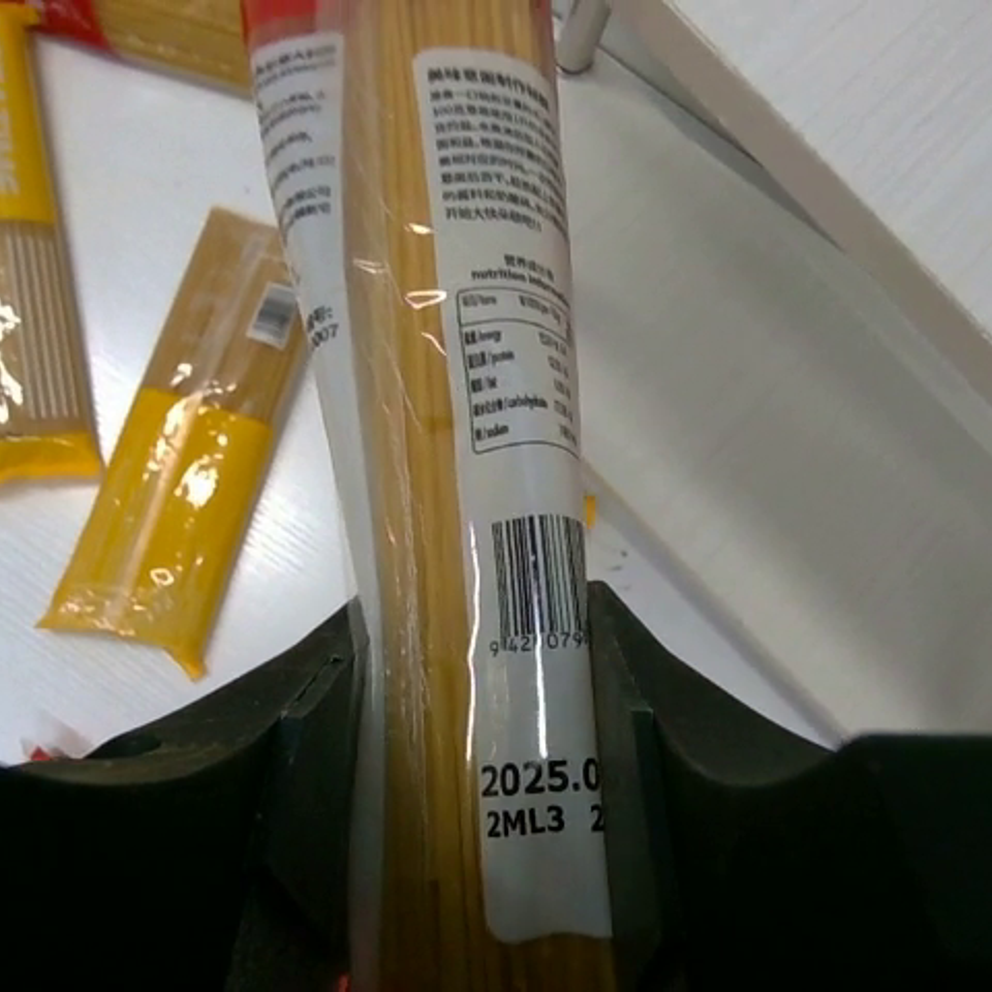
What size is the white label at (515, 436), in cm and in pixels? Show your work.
Physical size ≈ 14.5 cm
Edge pixels: (483, 52), (557, 933)
Size in pixels = √((557 − 483)² + (933 − 52)²) = 884 px
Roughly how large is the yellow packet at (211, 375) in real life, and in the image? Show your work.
Physical size ≈ 26.4 cm
Edge pixels: (125, 637), (262, 225)
Size in pixels = √((262 − 125)² + (637 − 225)²) = 434 px
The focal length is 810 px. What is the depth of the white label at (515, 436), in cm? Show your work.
Distance = focal length × physical size ÷ size in pixels = 810 × 14.5 ÷ 884 = 13.3 cm
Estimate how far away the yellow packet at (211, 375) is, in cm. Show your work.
Distance = focal length × physical size ÷ size in pixels = 810 × 26.4 ÷ 434 = 49.3 cm
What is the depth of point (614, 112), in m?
0.52
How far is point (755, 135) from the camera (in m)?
0.20
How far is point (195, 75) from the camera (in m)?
0.52
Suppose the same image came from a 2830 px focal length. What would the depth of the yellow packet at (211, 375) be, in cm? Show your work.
Distance = focal length × physical size ÷ size in pixels = 2830 × 26.4 ÷ 434 = 172.1 cm
